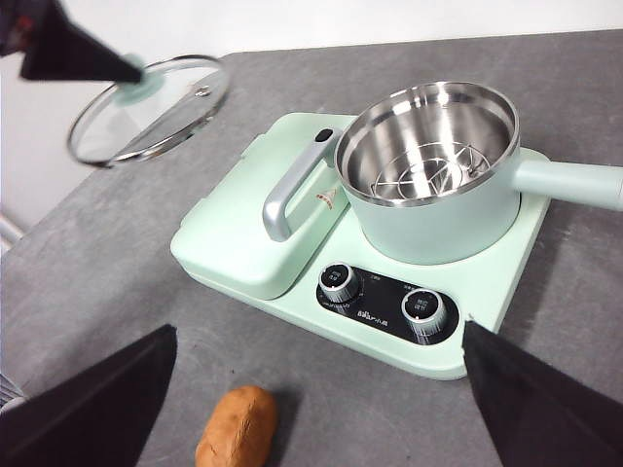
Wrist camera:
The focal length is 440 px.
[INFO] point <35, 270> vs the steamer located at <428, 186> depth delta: 30.5 cm.
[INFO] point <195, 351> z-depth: 49.4 cm.
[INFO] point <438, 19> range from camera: 74.5 cm.
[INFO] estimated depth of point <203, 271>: 47.2 cm.
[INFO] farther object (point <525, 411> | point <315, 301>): Point <315, 301>.
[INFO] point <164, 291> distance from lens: 57.9 cm.
